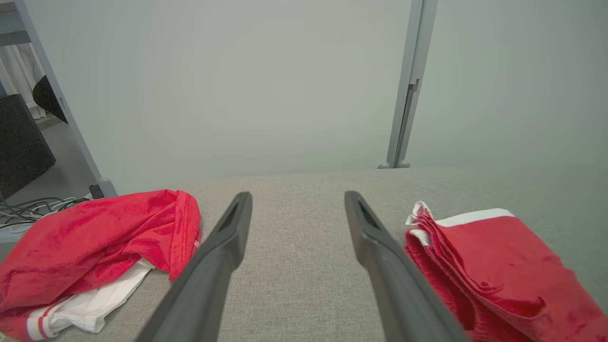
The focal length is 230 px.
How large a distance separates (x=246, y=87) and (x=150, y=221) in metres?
0.486

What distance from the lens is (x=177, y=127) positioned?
69.9cm

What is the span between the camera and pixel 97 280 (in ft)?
0.784

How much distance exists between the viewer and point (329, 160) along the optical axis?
780 millimetres

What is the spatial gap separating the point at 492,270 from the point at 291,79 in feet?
2.009

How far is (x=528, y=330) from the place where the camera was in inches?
5.54

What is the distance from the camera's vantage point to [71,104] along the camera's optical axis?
0.642 m

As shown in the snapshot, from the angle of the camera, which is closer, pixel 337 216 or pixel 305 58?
pixel 337 216

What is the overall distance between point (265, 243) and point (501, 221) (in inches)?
11.11

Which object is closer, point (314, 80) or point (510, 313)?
point (510, 313)

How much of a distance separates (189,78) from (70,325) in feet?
1.977

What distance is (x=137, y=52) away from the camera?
59.1 cm

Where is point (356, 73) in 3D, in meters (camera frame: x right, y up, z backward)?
(0.144, 0.303, -0.649)

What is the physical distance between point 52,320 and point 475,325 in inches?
14.64

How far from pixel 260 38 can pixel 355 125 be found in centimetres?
35.8

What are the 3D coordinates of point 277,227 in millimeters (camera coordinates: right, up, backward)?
(-38, -64, -329)

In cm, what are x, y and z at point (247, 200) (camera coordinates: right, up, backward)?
(-2.3, -0.8, -9.6)

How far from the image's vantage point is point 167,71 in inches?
24.40

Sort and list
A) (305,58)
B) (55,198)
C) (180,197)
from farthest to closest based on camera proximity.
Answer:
1. (55,198)
2. (305,58)
3. (180,197)

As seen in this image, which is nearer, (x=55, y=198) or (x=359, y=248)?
(x=359, y=248)

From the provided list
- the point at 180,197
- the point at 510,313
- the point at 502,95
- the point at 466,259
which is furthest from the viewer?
the point at 502,95

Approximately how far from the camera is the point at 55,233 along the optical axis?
0.245 metres

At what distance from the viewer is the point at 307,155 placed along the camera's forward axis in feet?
2.512
